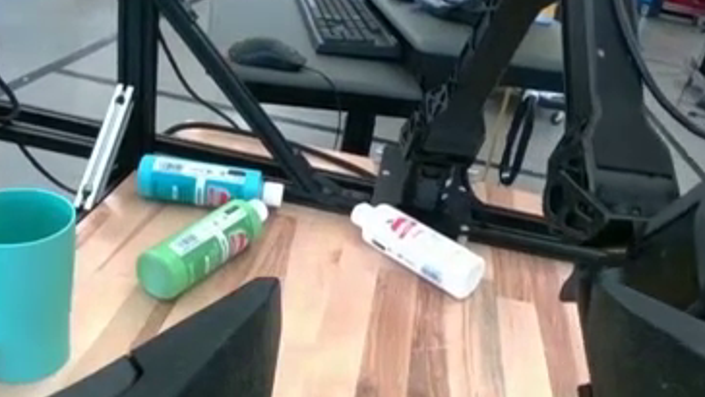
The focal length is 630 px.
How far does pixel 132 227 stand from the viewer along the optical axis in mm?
681

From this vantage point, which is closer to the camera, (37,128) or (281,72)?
(37,128)

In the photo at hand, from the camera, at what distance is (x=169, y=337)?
0.266ft

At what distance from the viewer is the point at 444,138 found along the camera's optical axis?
2.352ft

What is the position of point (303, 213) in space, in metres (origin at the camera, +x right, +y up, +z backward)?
(-0.059, -0.019, -0.768)

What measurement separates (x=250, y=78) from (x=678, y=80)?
191.95 inches

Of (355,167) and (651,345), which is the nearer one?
(651,345)

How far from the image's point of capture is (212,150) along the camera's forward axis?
83.0 centimetres

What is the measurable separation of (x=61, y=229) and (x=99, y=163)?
255mm

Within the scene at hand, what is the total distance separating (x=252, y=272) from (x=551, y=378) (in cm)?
31.0

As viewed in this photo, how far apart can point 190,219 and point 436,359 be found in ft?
1.04

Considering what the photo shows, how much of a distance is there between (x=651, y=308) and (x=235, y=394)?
0.06 m

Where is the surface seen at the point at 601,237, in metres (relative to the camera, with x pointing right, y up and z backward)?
(0.152, -0.024, -0.378)

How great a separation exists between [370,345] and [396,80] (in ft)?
1.99

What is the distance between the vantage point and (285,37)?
3.828 ft

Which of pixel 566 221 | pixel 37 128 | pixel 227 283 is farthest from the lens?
pixel 37 128

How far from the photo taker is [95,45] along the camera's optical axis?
3.47 metres

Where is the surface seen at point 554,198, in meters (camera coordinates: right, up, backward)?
(0.133, 0.000, -0.407)

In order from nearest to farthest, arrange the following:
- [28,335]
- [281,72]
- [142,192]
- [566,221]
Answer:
[566,221]
[28,335]
[142,192]
[281,72]

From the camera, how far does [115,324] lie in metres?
0.55

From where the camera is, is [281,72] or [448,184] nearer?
[448,184]

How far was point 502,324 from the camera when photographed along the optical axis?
2.098 ft

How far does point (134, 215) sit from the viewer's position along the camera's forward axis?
27.58 inches
